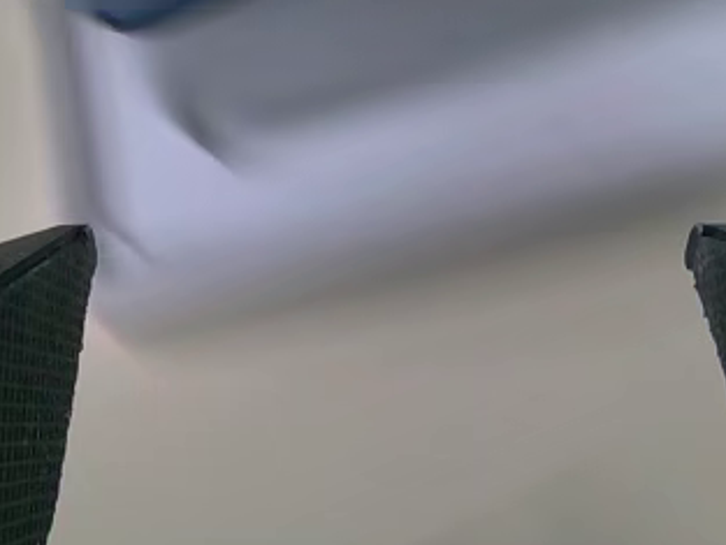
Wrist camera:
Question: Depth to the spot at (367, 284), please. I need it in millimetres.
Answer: About 183 millimetres.

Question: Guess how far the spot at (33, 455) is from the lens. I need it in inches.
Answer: 3.2 inches, roughly.

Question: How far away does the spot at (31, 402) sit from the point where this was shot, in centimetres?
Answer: Roughly 8.1 centimetres.

